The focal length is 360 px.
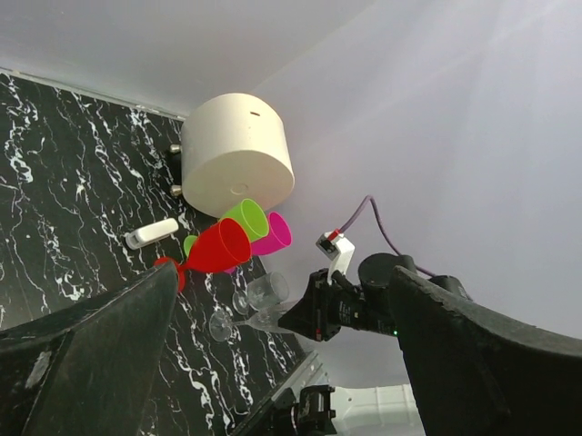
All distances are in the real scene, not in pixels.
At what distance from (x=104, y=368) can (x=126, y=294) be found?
0.82 inches

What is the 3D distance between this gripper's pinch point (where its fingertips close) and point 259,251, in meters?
0.630

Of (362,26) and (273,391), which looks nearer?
(273,391)

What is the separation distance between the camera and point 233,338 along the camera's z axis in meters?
0.741

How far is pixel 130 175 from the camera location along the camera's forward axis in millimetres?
703

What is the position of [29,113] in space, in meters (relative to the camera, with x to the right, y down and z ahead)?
(-0.415, -0.175, 0.573)

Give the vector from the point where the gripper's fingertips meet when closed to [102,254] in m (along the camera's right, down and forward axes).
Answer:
(-0.291, 0.036, 0.420)

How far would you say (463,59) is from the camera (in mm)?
771

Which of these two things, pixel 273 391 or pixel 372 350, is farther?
pixel 372 350

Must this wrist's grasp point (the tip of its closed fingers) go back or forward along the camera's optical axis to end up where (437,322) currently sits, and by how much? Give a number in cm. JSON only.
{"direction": "back", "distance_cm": 5.2}

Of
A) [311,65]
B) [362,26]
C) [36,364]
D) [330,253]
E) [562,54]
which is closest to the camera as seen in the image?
[36,364]

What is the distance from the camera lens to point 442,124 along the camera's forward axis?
795 millimetres

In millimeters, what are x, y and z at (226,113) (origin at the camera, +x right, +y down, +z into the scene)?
(-117, -219, 726)

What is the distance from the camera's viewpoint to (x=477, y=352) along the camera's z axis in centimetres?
7.7

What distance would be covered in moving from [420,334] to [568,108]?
810 mm

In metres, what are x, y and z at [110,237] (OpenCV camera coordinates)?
(-0.293, 0.029, 0.597)

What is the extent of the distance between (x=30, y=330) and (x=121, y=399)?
0.038 m

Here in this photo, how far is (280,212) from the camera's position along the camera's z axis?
996mm

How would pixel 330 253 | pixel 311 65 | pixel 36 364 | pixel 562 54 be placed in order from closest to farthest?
pixel 36 364 < pixel 330 253 < pixel 562 54 < pixel 311 65

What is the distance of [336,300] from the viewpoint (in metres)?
0.505

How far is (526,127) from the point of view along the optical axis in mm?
718

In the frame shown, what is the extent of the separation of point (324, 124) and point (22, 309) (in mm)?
750

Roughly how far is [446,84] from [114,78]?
719mm

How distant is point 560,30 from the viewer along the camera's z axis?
0.688 meters

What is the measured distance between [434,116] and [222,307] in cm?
63.3

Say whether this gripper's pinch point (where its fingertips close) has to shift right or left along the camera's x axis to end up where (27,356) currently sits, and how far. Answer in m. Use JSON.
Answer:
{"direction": "left", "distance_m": 0.045}

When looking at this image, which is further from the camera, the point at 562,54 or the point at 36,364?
the point at 562,54
